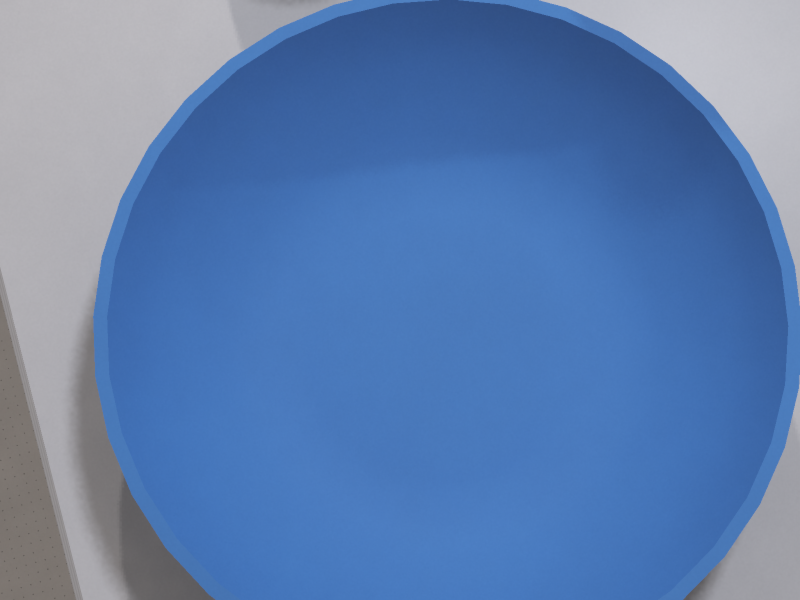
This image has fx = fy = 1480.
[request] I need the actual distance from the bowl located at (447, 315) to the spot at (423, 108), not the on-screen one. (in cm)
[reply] 4.9 centimetres.
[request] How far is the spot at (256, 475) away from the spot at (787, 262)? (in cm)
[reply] 12.6 centimetres.
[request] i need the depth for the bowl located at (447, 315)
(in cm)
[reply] 34.6 centimetres.
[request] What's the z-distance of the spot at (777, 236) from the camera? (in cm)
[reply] 32.0 centimetres.
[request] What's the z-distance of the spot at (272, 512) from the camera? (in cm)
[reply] 33.0 centimetres.
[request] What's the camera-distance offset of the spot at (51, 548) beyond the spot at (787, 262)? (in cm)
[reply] 89.5 centimetres.
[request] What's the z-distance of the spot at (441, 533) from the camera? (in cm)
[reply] 33.5 centimetres.
